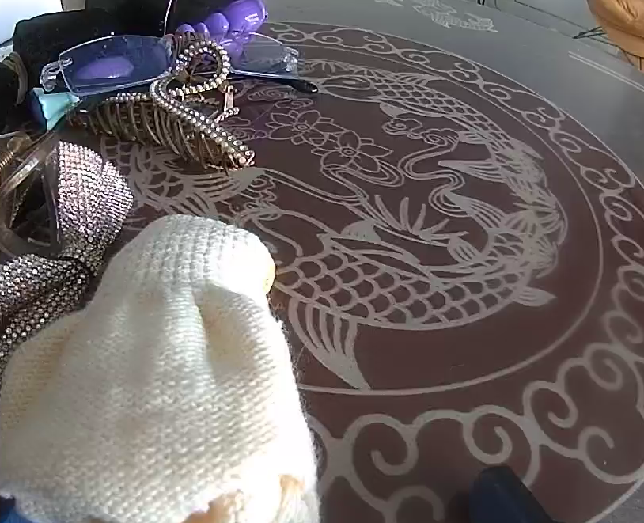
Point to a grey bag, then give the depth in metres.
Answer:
I don't see a grey bag.
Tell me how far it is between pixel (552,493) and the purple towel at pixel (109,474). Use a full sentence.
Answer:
The camera can't see the purple towel from here.
